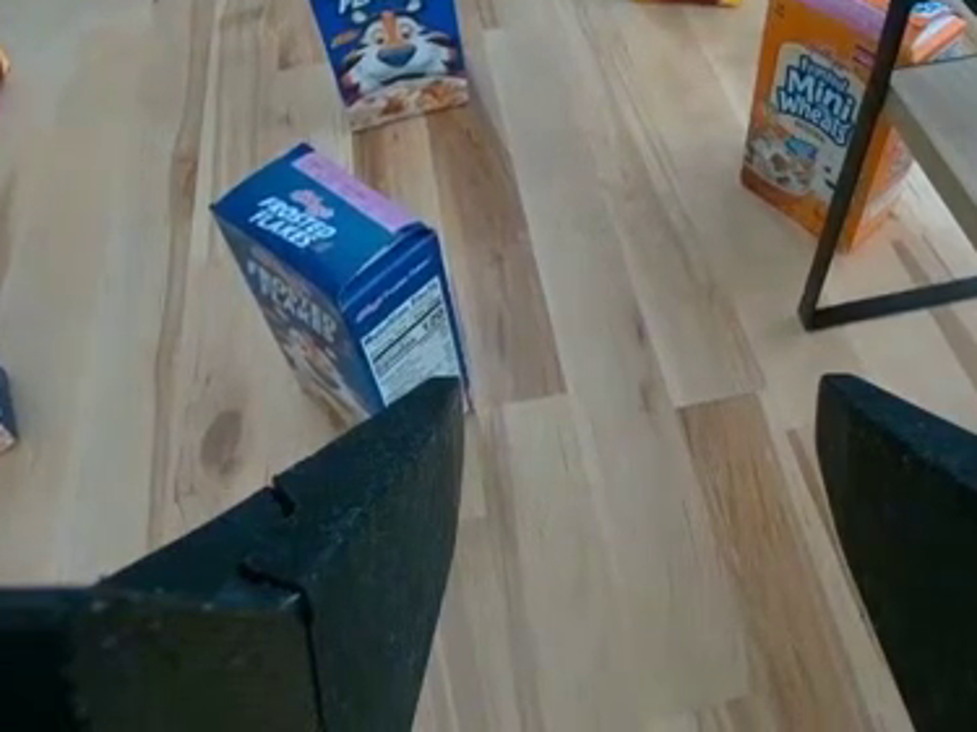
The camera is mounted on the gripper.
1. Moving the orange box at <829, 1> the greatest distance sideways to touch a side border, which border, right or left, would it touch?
Left.
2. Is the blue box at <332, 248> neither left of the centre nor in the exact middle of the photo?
No.
